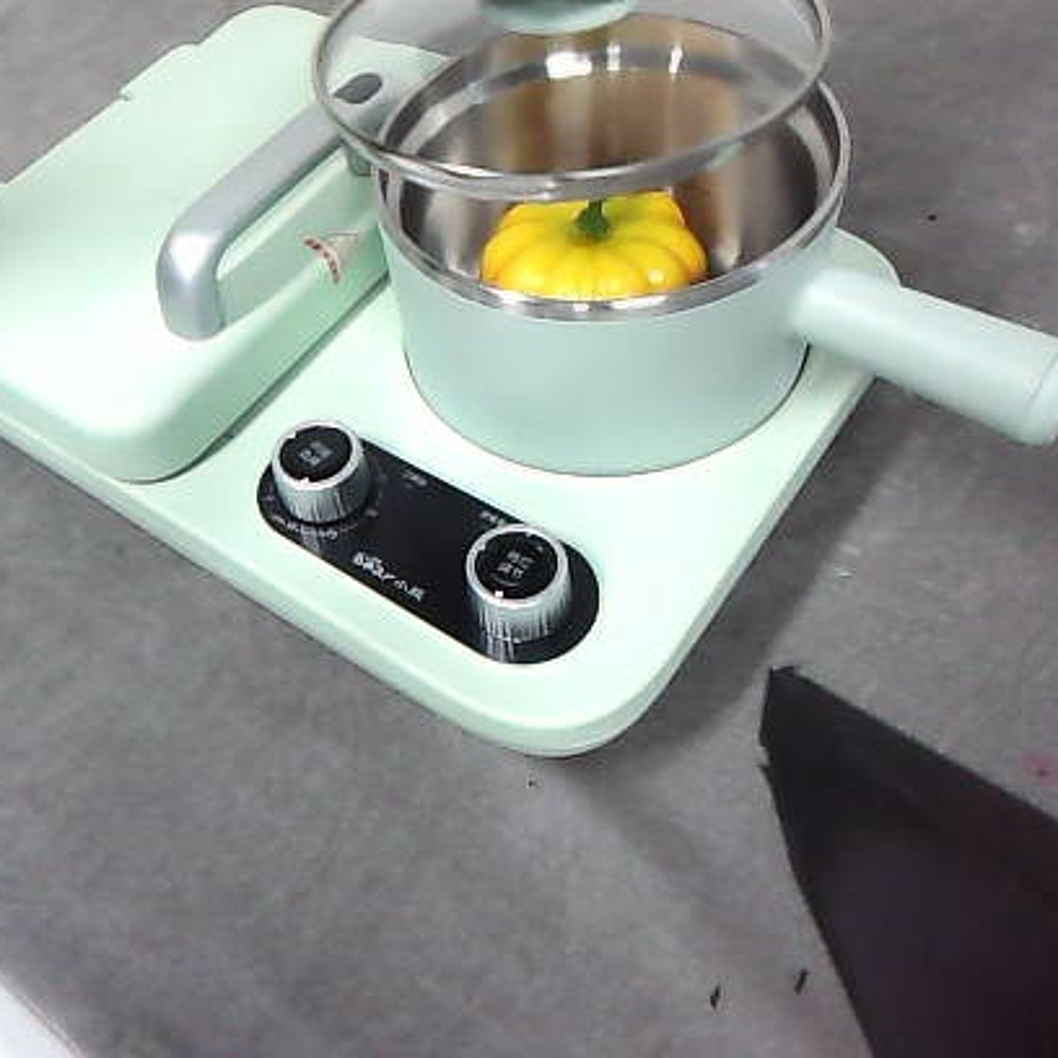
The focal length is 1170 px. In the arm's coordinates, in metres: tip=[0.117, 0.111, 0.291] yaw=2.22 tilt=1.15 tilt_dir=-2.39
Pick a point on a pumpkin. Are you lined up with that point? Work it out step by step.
Pumpkin: pixel (595, 245)
Where the gripper would land if lowered straight down: below the picture
Gap right in the picture ≈ 0.051 m
Gap up in the picture ≈ 0.271 m
Picture right, in the arm's axes = (cos(yaw), sin(yaw)) = (cos(2.22), sin(2.22)) = (-0.605, 0.797)
Picture up, in the arm's axes = (-sin(yaw), cos(yaw)) = (-0.797, -0.605)
Move = gap right × picture right + gap up × picture up = 0.051 × (-0.605, 0.797) + 0.271 × (-0.797, -0.605) = (-0.247, -0.123) m
Goal = tip + move = (0.117, 0.111) + (-0.247, -0.123) = (-0.130, -0.012) m
Length of the move = √((-0.247)² + (-0.123)²) = 0.276 m
Lined up (within 0.02 m)? 0.276 ≥ 0.02, so no
